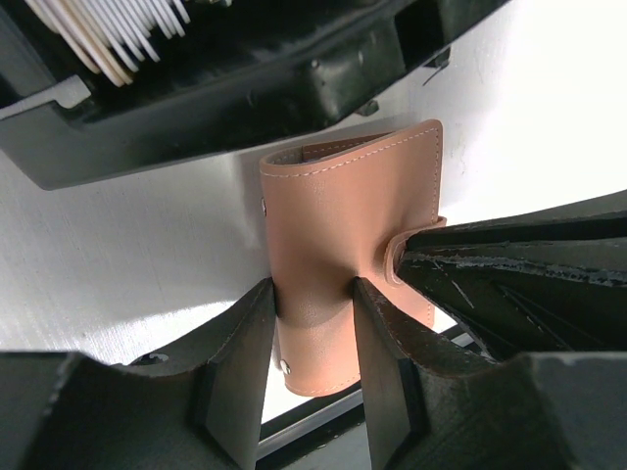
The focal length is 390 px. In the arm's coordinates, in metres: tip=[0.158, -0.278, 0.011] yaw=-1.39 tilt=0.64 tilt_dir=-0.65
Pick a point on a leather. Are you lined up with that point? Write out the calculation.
Leather: pixel (347, 201)
Going straight down, the gripper lands at: (312, 285)
Gap right in the image ≈ 0.008 m
Gap up in the image ≈ 0.036 m
Image right, in the arm's axes = (cos(yaw), sin(yaw)) = (cos(-1.39), sin(-1.39)) = (0.180, -0.984)
Image up, in the arm's axes = (-sin(yaw), cos(yaw)) = (0.984, 0.180)
Move = gap right × image right + gap up × image up = 0.008 × (0.180, -0.984) + 0.036 × (0.984, 0.180) = (0.037, -0.001) m
New position = tip + move = (0.158, -0.278) + (0.037, -0.001) = (0.195, -0.279) m
Distance to move = √(0.037² + (-0.001)²) = 0.037 m
Lined up (within 0.02 m)? 0.037 ≥ 0.02, so no
